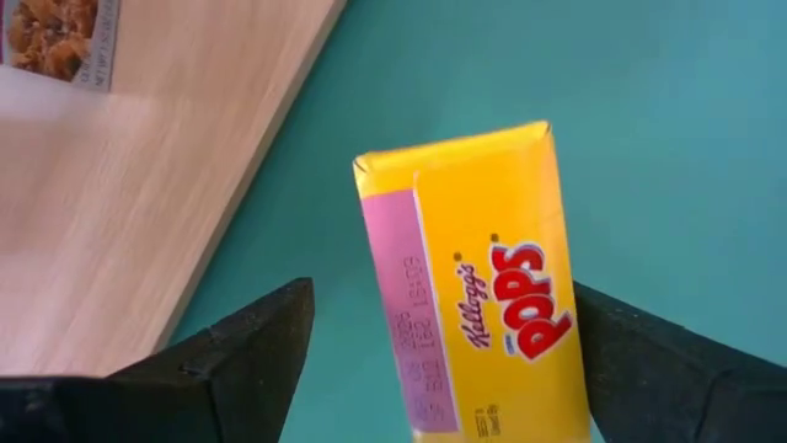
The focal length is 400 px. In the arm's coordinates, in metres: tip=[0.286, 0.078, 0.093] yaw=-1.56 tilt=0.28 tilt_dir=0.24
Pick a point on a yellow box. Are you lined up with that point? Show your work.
Yellow box: pixel (462, 207)
Going straight down, the gripper lands at: (433, 295)
Error right in the picture ≈ 0.006 m
Error up in the picture ≈ 0.025 m
Picture right, in the arm's axes = (cos(yaw), sin(yaw)) = (cos(-1.56), sin(-1.56)) = (0.011, -1.000)
Picture up, in the arm's axes = (-sin(yaw), cos(yaw)) = (1.000, 0.011)
Move = error right × picture right + error up × picture up = 0.006 × (0.011, -1.000) + 0.025 × (1.000, 0.011) = (0.025, -0.006) m
Target = tip + move = (0.286, 0.078) + (0.025, -0.006) = (0.311, 0.072) m
Distance to move = √(0.025² + (-0.006)²) = 0.026 m
Lined up (within 0.02 m)? 0.026 ≥ 0.02, so no
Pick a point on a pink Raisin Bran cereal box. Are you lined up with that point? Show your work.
Pink Raisin Bran cereal box: pixel (58, 31)
Going straight down, the gripper lands at: (433, 295)
Error right in the picture ≈ -0.129 m
Error up in the picture ≈ 0.085 m
Picture right, in the arm's axes = (cos(yaw), sin(yaw)) = (cos(-1.56), sin(-1.56)) = (0.011, -1.000)
Picture up, in the arm's axes = (-sin(yaw), cos(yaw)) = (1.000, 0.011)
Move = error right × picture right + error up × picture up = -0.129 × (0.011, -1.000) + 0.085 × (1.000, 0.011) = (0.084, 0.130) m
Target = tip + move = (0.286, 0.078) + (0.084, 0.130) = (0.370, 0.208) m
Distance to move = √(0.084² + 0.130²) = 0.155 m
Lined up (within 0.02 m)? 0.155 ≥ 0.02, so no
